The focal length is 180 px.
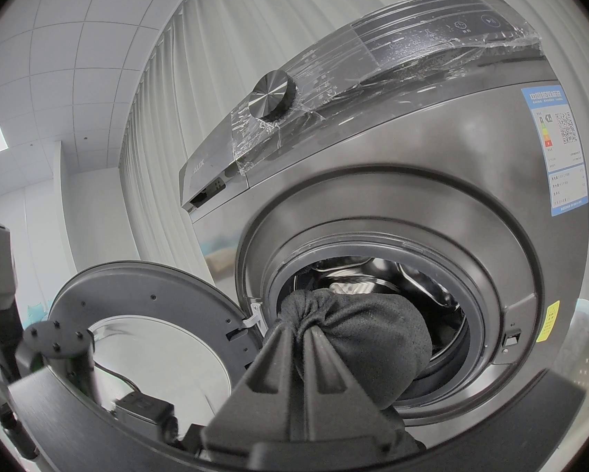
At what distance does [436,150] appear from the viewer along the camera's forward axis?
0.374 ft

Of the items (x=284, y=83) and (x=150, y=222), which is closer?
(x=284, y=83)

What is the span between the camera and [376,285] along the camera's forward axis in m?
0.482

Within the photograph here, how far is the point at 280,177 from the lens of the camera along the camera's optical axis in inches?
7.92

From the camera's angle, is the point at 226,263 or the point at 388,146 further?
the point at 226,263

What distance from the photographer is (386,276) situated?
18.13 inches

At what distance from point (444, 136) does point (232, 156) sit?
0.239 m

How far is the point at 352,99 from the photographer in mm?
131

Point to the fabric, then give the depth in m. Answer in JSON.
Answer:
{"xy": [370, 338], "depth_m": 0.084}

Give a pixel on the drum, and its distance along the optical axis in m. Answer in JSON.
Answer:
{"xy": [376, 278], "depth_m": 0.479}

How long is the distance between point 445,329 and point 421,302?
13.0 centimetres

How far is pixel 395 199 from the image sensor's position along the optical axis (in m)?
0.151

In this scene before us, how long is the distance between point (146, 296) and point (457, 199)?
1.346 ft

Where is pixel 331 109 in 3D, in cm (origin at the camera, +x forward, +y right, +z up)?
(14.3, 3.4, 11.8)

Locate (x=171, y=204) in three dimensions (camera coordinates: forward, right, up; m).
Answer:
(1.309, -1.034, 0.256)

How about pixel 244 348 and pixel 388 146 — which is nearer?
pixel 388 146

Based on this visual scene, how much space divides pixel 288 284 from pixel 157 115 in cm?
186.8

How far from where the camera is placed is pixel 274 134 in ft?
0.591

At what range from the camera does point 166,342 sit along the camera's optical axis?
217mm
